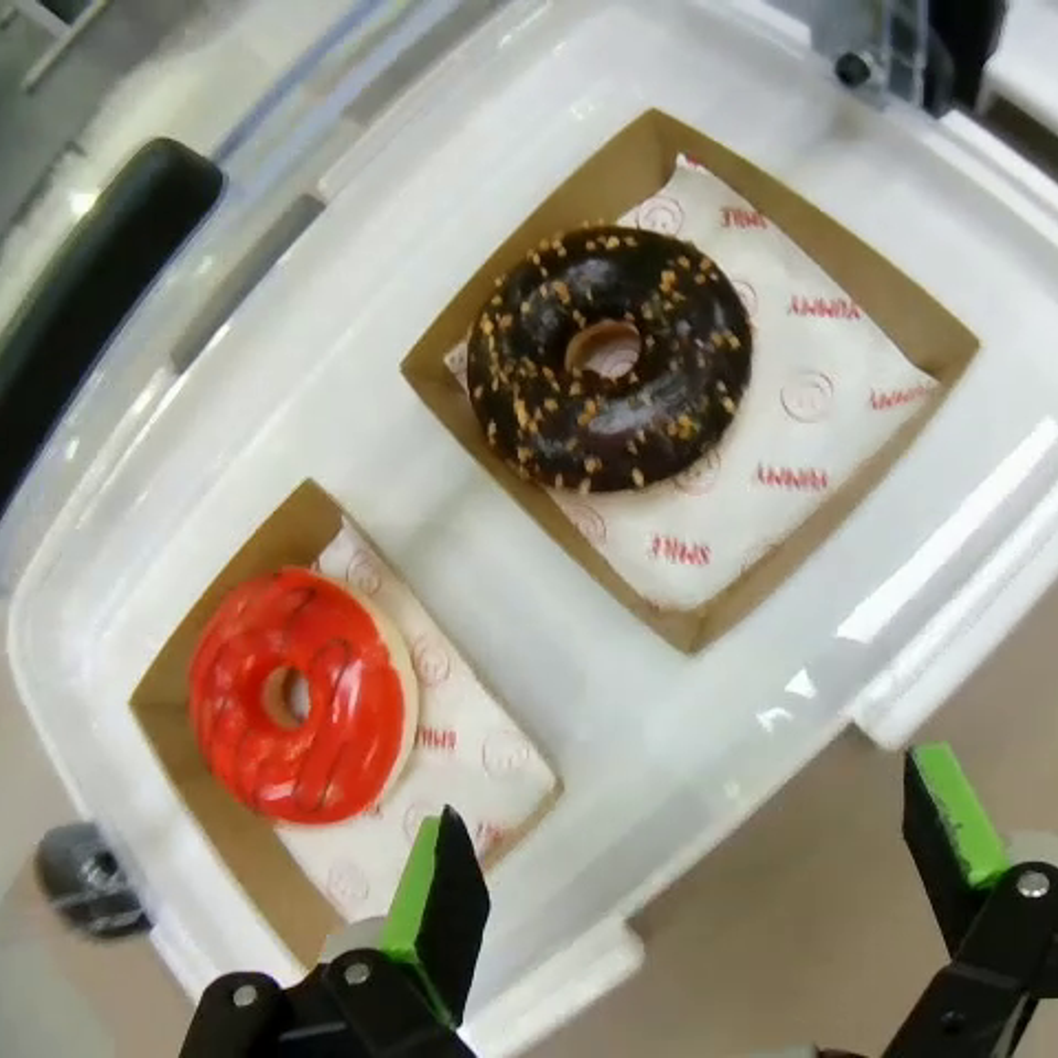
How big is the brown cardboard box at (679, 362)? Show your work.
True size ≈ 14.4 cm
Edge pixels: (525, 223), (848, 514)
Apparent size = sqrt((848 - 525)^2 + (514 - 223)^2) = 435 px
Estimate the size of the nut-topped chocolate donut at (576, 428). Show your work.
True size ≈ 8.9 cm
Edge pixels: (468, 359), (750, 359)
Apparent size = 750 - 468 = 282 px
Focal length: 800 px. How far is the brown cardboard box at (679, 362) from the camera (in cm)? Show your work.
Depth = focal length * true size / apparent size = 800 * 14.4 / 435 = 26.5 cm
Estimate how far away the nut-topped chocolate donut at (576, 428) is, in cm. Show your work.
Depth = focal length * true size / apparent size = 800 * 8.9 / 282 = 25.2 cm
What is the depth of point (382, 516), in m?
0.291
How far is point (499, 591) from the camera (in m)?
0.276
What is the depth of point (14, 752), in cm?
34.0
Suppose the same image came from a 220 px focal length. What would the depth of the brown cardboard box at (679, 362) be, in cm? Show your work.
Depth = focal length * true size / apparent size = 220 * 14.4 / 435 = 7.3 cm
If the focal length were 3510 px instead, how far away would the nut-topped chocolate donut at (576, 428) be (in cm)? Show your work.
Depth = focal length * true size / apparent size = 3510 * 8.9 / 282 = 110.8 cm
